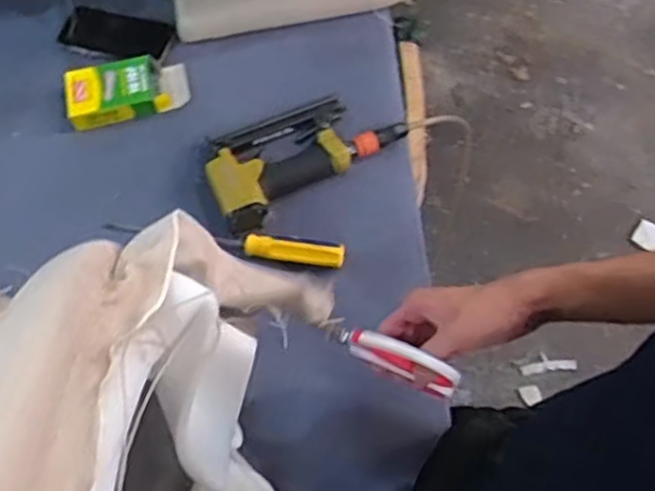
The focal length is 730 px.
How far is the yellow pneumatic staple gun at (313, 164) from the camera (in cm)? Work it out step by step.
Edge pixels: (232, 233), (405, 123)
Actual size ~ 25.6 cm
Size in the image = sqrt((405 - 232)**2 + (233 - 123)**2) = 205 px
Depth = focal length * actual size / size in the image = 730 * 25.6 / 205 = 91.2 cm
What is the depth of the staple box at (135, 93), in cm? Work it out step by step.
Edge pixels: (65, 104), (188, 79)
Actual size ~ 16.5 cm
Size in the image = sqrt((188 - 65)**2 + (104 - 79)**2) = 126 px
Depth = focal length * actual size / size in the image = 730 * 16.5 / 126 = 95.6 cm
